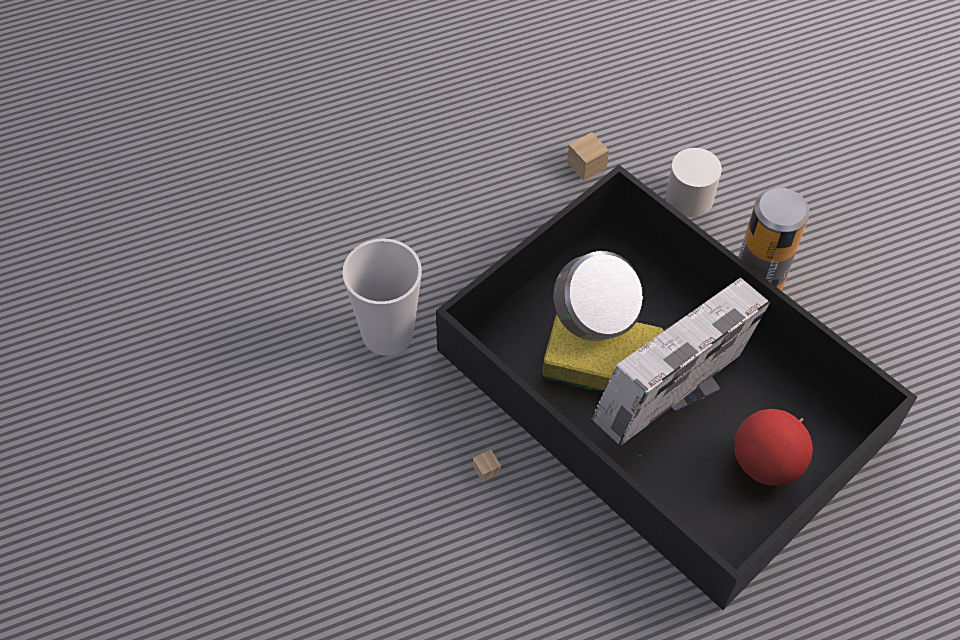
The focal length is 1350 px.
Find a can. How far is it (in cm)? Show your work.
Location: (774, 233)
Endpoints: (759, 272), (789, 189)
Apparent size = sqrt((789 - 759)**2 + (272 - 189)**2) = 88 px
True size ~ 9.1 cm
Distance from the camera = focal length * true size / apparent size = 1350 * 9.1 / 88 = 139.6 cm
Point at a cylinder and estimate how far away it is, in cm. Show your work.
Location: (693, 181)
Endpoints: (669, 176), (716, 188)
Apparent size = sqrt((716 - 669)**2 + (188 - 176)**2) = 49 px
True size ~ 5.1 cm
Distance from the camera = focal length * true size / apparent size = 1350 * 5.1 / 49 = 140.5 cm
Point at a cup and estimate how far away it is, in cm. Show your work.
Location: (384, 281)
Endpoints: (349, 297), (417, 297)
Apparent size = 417 - 349 = 68 px
True size ~ 6.4 cm
Distance from the camera = focal length * true size / apparent size = 1350 * 6.4 / 68 = 127.1 cm
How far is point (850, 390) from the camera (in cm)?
132.5
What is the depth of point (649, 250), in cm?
143.3
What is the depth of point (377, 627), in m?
1.214
